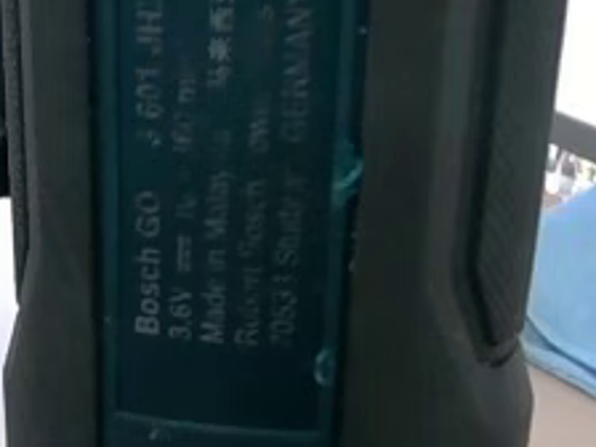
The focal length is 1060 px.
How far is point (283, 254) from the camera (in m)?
0.060
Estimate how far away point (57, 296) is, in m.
0.065
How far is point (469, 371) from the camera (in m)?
0.064
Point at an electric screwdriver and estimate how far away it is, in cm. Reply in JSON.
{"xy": [283, 91], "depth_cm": 5.8}
